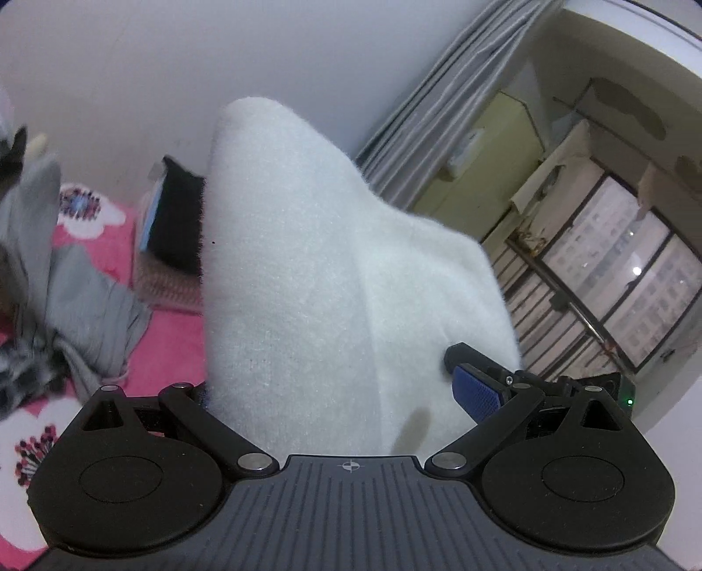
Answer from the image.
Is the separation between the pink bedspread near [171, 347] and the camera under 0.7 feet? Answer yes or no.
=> No
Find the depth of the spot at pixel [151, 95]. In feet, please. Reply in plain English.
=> From the viewpoint of this photo, the spot at pixel [151, 95] is 3.3 feet away.
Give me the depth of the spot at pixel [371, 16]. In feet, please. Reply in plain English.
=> Relative to the camera, the spot at pixel [371, 16] sits at a depth of 3.8 feet.
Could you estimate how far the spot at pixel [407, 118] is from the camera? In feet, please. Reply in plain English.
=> In camera coordinates, the spot at pixel [407, 118] has a depth of 4.9 feet.
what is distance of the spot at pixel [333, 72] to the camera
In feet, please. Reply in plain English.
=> The spot at pixel [333, 72] lies at roughly 4.3 feet from the camera.
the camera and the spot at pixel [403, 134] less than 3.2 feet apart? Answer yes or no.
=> No
